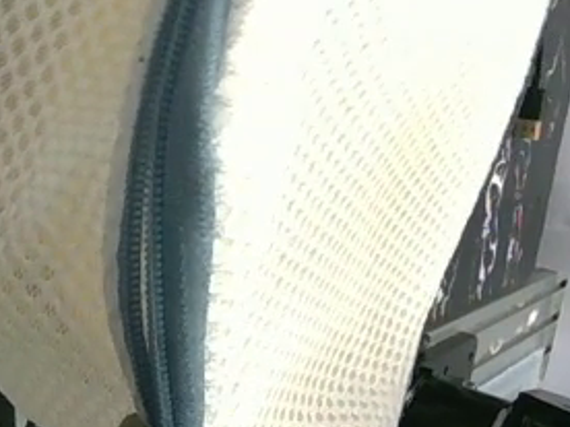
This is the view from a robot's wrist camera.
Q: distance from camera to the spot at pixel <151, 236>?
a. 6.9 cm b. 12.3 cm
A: b
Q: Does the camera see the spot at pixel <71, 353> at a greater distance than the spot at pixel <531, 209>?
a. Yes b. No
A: b
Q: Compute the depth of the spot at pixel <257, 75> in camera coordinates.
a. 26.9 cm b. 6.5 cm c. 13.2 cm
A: c
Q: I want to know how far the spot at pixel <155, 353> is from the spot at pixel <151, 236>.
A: 1.6 cm
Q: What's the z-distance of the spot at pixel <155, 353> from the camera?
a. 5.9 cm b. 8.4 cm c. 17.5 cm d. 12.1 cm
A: d
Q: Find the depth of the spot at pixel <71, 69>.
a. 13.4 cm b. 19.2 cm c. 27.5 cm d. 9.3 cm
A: a
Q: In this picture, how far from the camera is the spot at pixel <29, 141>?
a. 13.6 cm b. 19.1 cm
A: a
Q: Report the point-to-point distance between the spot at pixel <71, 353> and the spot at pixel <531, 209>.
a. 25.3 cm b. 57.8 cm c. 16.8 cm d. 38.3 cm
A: b
